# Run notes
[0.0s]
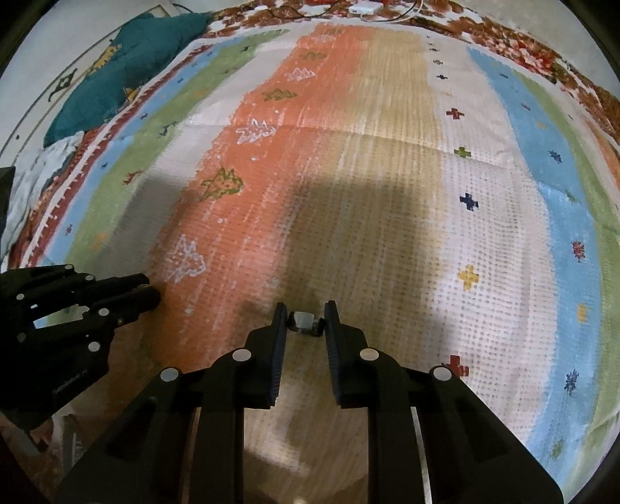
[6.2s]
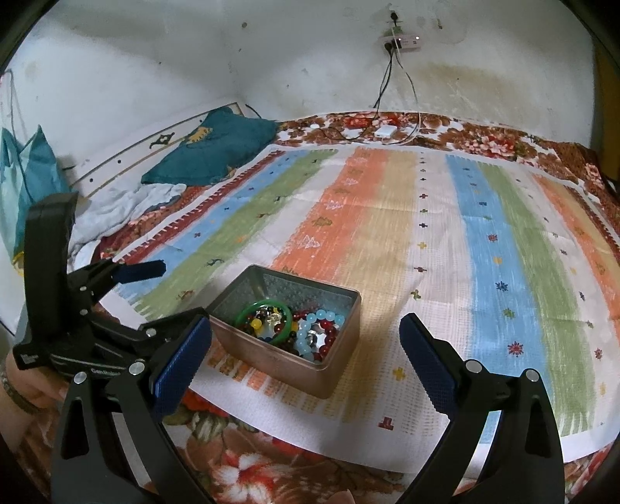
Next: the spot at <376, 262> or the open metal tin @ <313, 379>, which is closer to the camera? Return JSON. {"estimate": "open metal tin @ <313, 379>"}
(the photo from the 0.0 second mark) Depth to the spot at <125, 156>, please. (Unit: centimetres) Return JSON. {"estimate_cm": 24.1}
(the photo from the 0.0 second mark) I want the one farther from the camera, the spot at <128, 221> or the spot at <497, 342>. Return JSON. {"estimate": "spot at <128, 221>"}
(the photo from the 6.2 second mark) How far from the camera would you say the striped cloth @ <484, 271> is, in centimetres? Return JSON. {"estimate_cm": 28.8}
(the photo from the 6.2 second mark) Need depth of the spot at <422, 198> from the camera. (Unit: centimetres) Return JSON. {"estimate_cm": 47.2}
